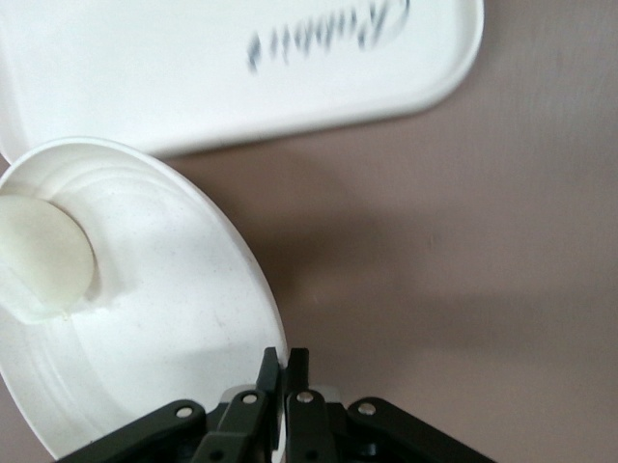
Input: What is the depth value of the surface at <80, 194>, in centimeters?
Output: Approximately 19.5 centimeters.
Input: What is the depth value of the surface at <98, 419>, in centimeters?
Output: Approximately 22.5 centimeters.
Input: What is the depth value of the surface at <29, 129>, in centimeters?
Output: Approximately 25.2 centimeters.
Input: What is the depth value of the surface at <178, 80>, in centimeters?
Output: Approximately 21.6 centimeters.
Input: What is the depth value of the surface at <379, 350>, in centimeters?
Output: Approximately 21.0 centimeters.
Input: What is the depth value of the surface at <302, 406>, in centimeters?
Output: Approximately 11.2 centimeters.
